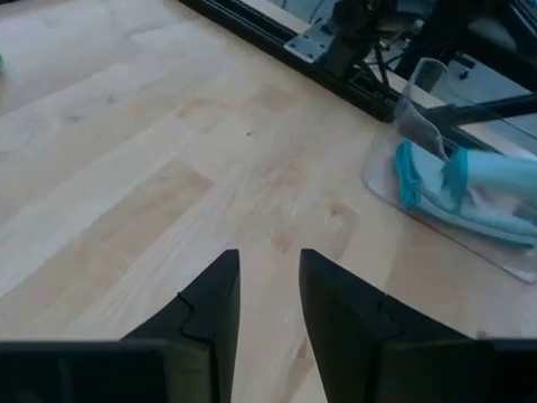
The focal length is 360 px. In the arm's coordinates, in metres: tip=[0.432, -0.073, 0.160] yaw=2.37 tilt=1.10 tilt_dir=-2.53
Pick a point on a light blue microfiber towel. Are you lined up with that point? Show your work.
Light blue microfiber towel: pixel (467, 214)
Spot straight below the gripper: (167, 397)
Offset right in the image ≈ 0.315 m
Offset up in the image ≈ 0.206 m
Image right, in the arm's axes = (cos(yaw), sin(yaw)) = (cos(2.37), sin(2.37)) = (-0.717, 0.697)
Image up, in the arm's axes = (-sin(yaw), cos(yaw)) = (-0.697, -0.717)
Move = offset right × image right + offset up × image up = 0.315 × (-0.717, 0.697) + 0.206 × (-0.697, -0.717) = (-0.369, 0.072) m
New position = tip + move = (0.432, -0.073) + (-0.369, 0.072) = (0.063, -0.001) m
Length of the move = √((-0.369)² + 0.072²) = 0.376 m
Lined up (within 0.02 m)? 0.376 ≥ 0.02, so no
